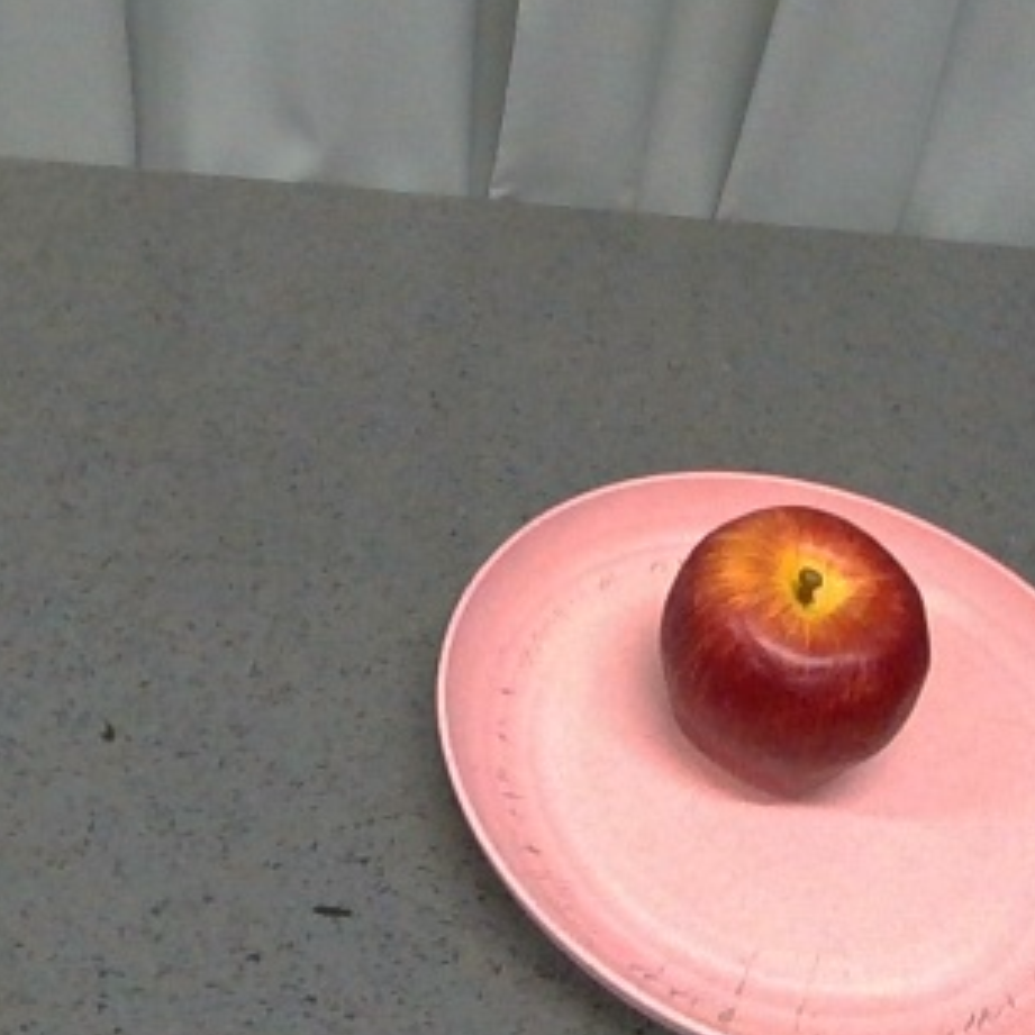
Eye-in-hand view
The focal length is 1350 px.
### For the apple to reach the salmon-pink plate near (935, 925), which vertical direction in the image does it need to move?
Down.

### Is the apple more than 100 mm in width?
No.

